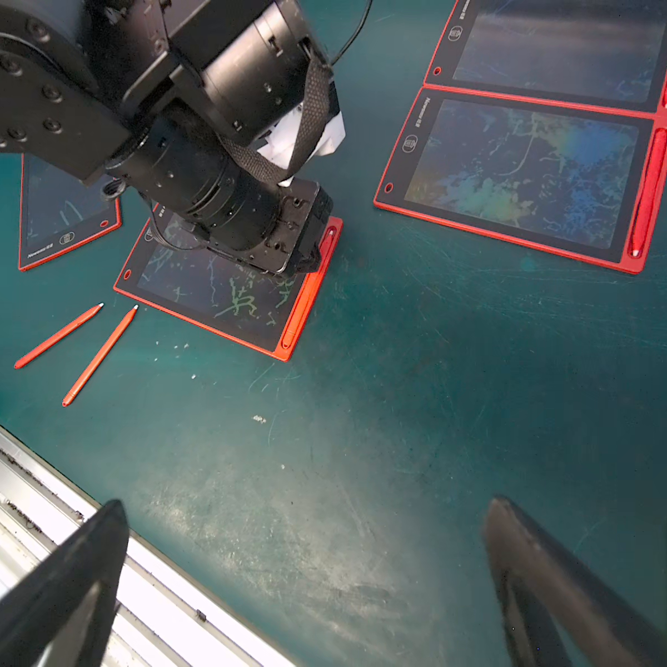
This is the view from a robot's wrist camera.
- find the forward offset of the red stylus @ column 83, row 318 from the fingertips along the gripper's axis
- Approx. 12.1 in.
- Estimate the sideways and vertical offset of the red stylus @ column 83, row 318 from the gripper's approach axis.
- Shift 9.6 in to the left and 4.0 in down.
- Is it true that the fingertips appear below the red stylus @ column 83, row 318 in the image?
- Yes.
